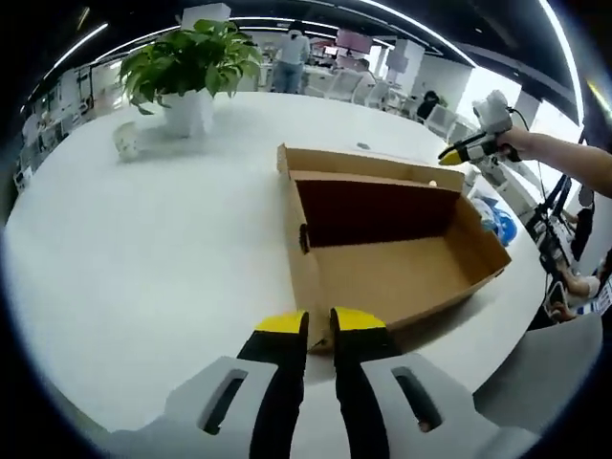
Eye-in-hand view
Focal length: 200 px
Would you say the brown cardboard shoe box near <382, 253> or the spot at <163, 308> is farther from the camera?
That would be the brown cardboard shoe box near <382, 253>.

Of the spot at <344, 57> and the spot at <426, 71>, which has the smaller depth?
The spot at <344, 57> is the nearer one.

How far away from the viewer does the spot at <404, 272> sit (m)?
Approximately 0.25 metres.

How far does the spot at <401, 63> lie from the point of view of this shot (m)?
It's roughly 2.70 metres from the lens.

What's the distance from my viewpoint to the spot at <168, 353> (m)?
Somewhere near 0.13 metres.

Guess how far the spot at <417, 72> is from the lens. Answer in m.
It's about 4.37 metres away.

